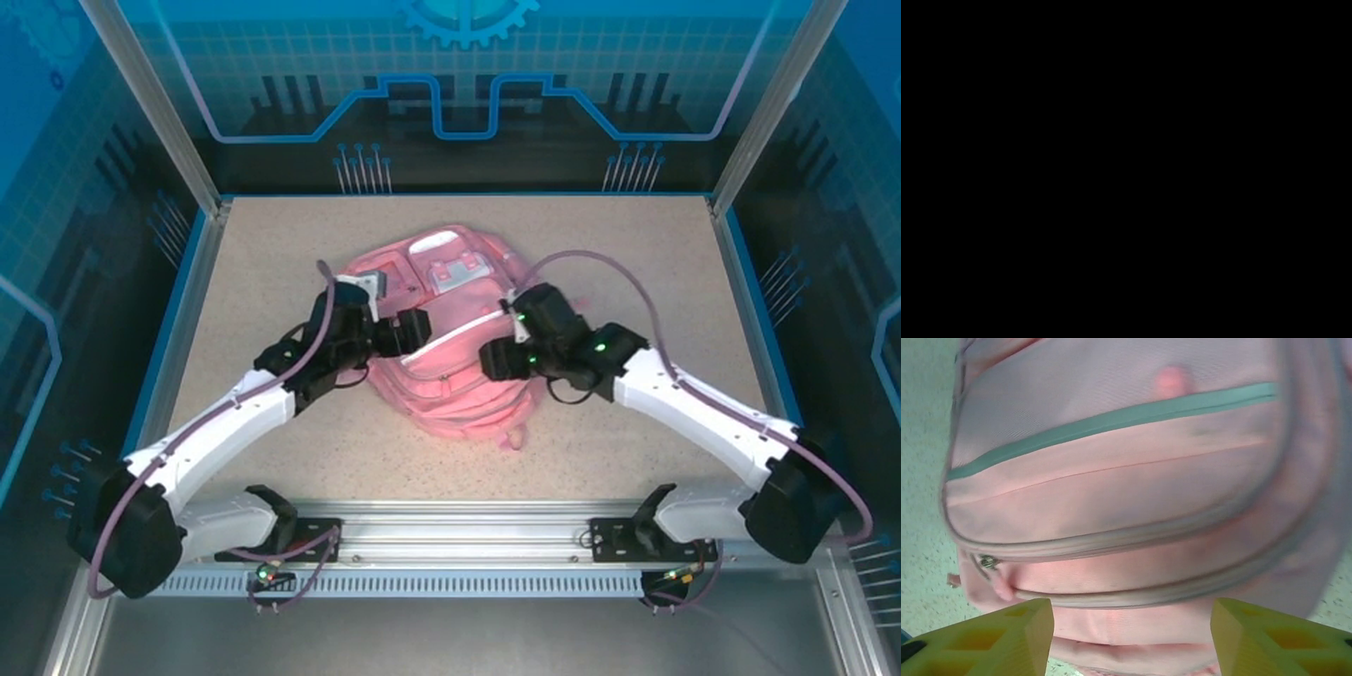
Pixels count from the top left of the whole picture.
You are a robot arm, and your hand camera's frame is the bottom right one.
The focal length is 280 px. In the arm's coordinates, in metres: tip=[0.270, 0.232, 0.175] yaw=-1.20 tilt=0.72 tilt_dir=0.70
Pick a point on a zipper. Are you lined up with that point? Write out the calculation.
Zipper: at (1113, 542)
Spot straight below the gripper: (1156, 598)
Error right in the picture ~ -0.016 m
Error up in the picture ~ 0.027 m
Picture right, in the arm's axes = (cos(yaw), sin(yaw)) = (cos(-1.20), sin(-1.20)) = (0.362, -0.932)
Picture up, in the arm's axes = (-sin(yaw), cos(yaw)) = (0.932, 0.362)
Move = error right * picture right + error up * picture up = -0.016 * (0.362, -0.932) + 0.027 * (0.932, 0.362) = (0.019, 0.025) m
Target = tip + move = (0.270, 0.232) + (0.019, 0.025) = (0.289, 0.257) m
Length of the move = sqrt(0.019**2 + 0.025**2) = 0.031 m
Lined up (within 0.02 m)? 0.031 >= 0.02, so no
